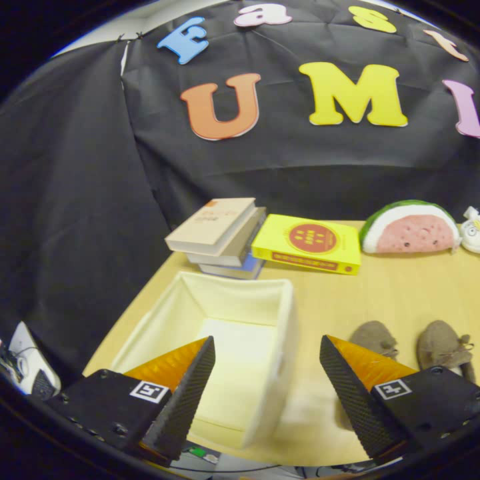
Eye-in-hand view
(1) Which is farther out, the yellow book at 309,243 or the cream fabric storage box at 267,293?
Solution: The yellow book.
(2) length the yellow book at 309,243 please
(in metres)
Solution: 0.269 metres.
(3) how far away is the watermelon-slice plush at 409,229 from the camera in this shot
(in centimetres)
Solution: 47.1 centimetres.
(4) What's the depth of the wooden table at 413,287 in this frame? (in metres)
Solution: 0.425 metres.
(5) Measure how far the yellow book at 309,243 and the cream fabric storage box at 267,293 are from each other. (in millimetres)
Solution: 268 millimetres.
